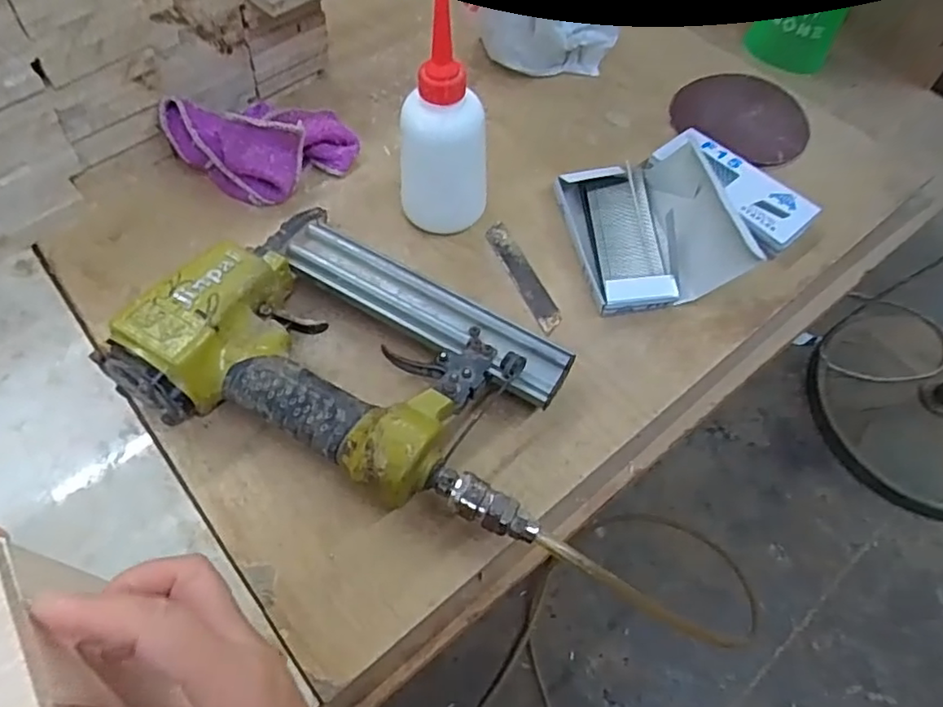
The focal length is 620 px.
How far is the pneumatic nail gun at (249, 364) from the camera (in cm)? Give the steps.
Edges: (100, 366), (535, 525)
Real span: about 28.1 cm
Apparent span = sqrt((535 - 100)^2 + (525 - 366)^2) = 463 px
Distance = focal length * real span / apparent span = 620 * 28.1 / 463 = 37.6 cm
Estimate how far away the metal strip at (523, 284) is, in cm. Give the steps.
Edges: (491, 225), (555, 328)
Real span: about 8.8 cm
Apparent span = sqrt((555 - 491)^2 + (328 - 225)^2) = 121 px
Distance = focal length * real span / apparent span = 620 * 8.8 / 121 = 45.1 cm
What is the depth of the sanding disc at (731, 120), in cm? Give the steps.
Edges: (679, 90), (807, 144)
Real span: about 12.2 cm
Apparent span = sqrt((807 - 679)^2 + (144 - 90)^2) = 139 px
Distance = focal length * real span / apparent span = 620 * 12.2 / 139 = 54.4 cm
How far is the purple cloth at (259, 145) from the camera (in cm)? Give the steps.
Edges: (163, 131), (360, 142)
Real span: about 15.2 cm
Apparent span = sqrt((360 - 163)^2 + (142 - 131)^2) = 197 px
Distance = focal length * real span / apparent span = 620 * 15.2 / 197 = 47.8 cm
